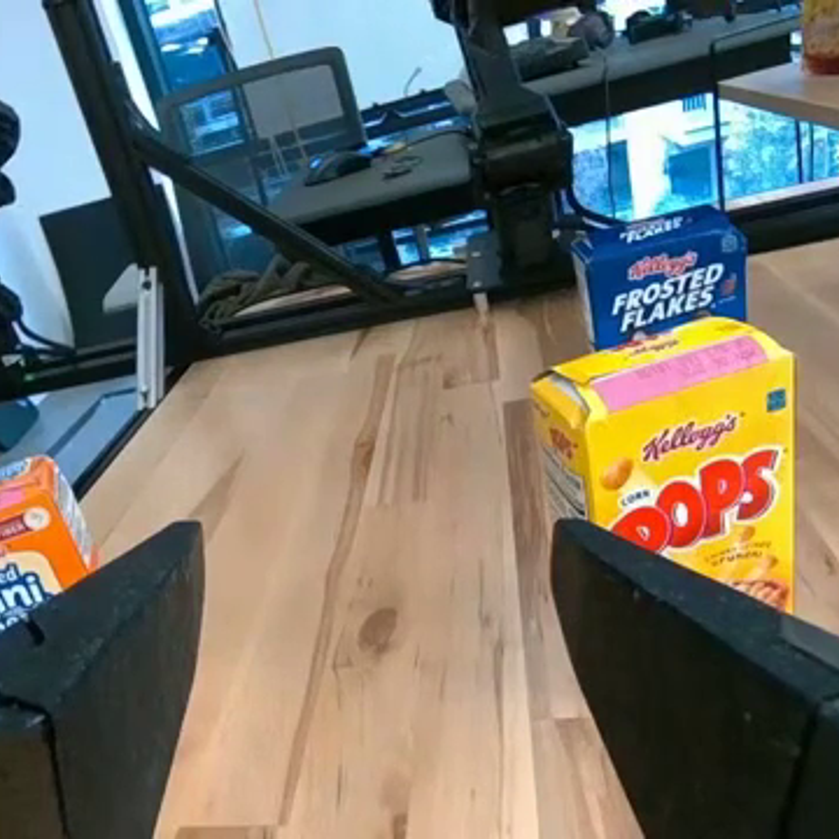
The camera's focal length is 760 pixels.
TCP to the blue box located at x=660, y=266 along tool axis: 11 inches.
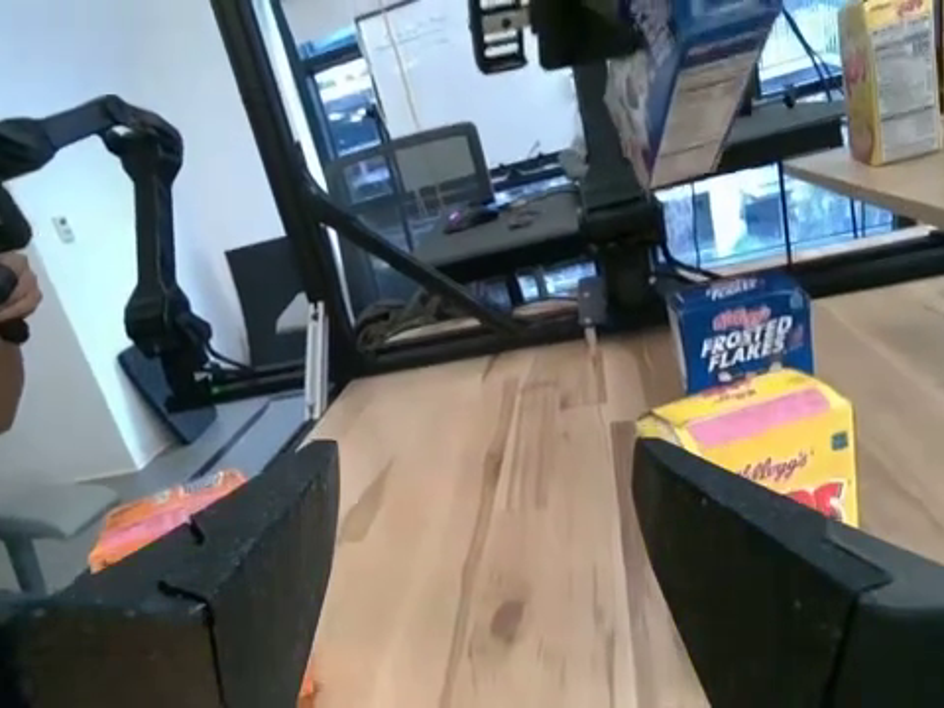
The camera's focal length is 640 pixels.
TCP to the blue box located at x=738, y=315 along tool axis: 11 inches.
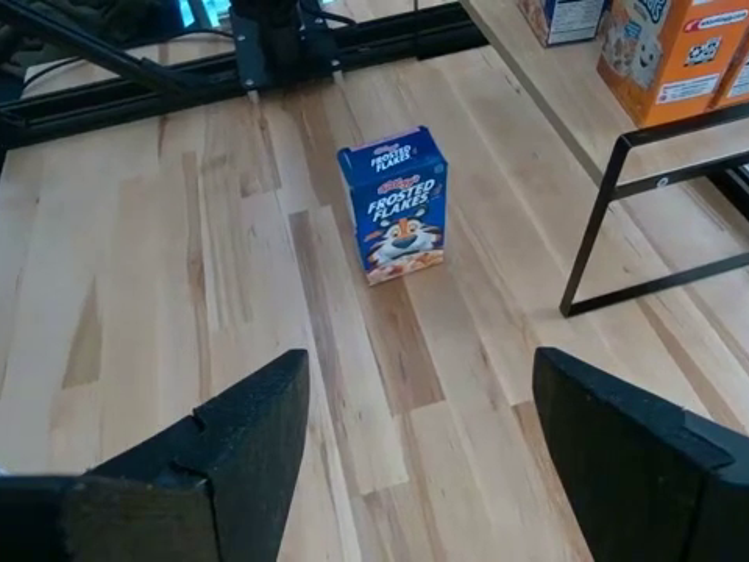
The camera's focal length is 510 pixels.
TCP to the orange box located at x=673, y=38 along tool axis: 8 inches.
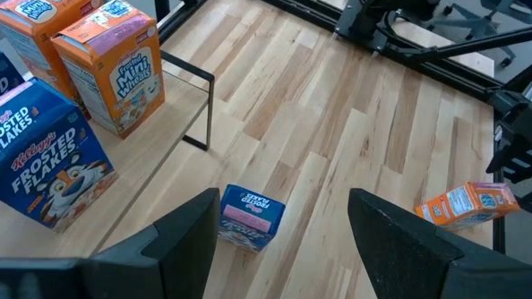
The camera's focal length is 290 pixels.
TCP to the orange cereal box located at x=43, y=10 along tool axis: 6 inches.
